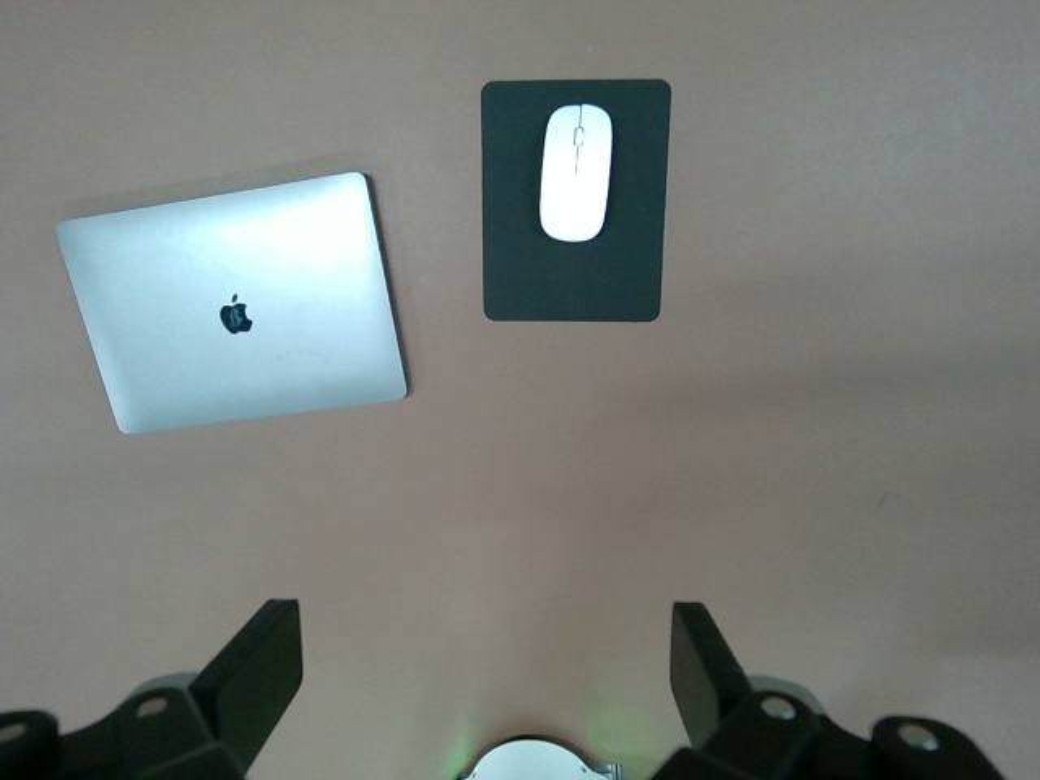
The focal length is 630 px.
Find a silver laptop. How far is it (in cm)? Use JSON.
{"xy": [239, 304], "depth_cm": 59.5}
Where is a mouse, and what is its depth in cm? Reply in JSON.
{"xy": [579, 130], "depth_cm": 53.2}
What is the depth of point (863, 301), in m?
0.576
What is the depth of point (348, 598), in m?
0.680
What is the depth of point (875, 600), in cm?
65.0
